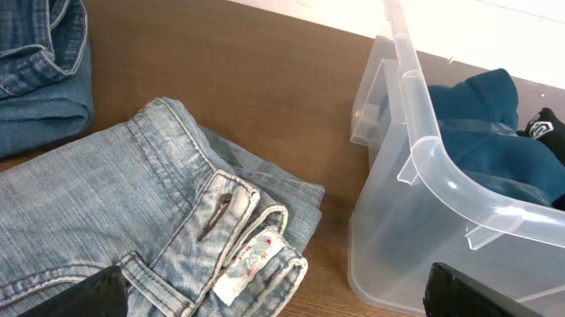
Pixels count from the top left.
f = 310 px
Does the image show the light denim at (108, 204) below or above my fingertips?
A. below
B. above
B
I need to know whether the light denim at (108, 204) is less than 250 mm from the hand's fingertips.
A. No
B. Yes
B
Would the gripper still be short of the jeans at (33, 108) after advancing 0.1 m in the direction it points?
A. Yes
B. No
A
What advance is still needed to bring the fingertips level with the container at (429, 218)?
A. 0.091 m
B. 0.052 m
B
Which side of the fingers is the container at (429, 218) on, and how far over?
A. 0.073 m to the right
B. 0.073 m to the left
A
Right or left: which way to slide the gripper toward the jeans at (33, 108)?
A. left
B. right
A
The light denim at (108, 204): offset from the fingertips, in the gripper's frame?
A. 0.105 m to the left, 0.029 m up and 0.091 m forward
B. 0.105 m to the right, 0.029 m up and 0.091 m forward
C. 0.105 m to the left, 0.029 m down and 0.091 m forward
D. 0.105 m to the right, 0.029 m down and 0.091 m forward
C
